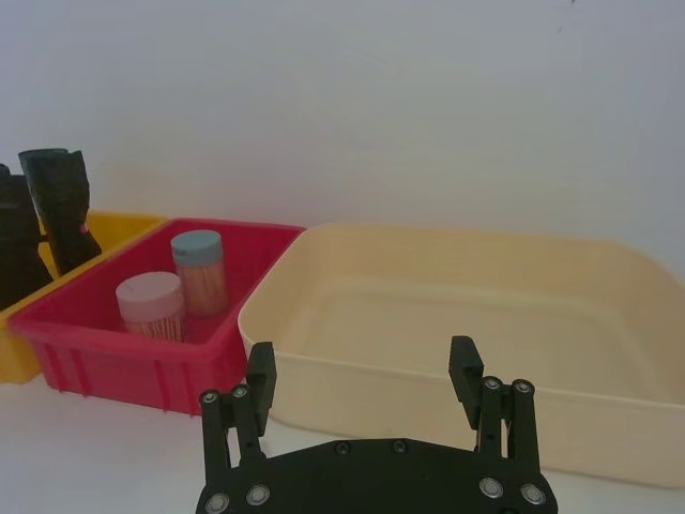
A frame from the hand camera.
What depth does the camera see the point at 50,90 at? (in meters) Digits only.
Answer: 0.550
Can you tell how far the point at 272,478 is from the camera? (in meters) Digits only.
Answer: 0.104
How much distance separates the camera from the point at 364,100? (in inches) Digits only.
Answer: 18.7
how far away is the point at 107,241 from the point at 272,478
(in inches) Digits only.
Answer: 21.0
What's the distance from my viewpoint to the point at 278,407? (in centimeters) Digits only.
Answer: 30.1
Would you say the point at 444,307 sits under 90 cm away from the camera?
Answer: Yes
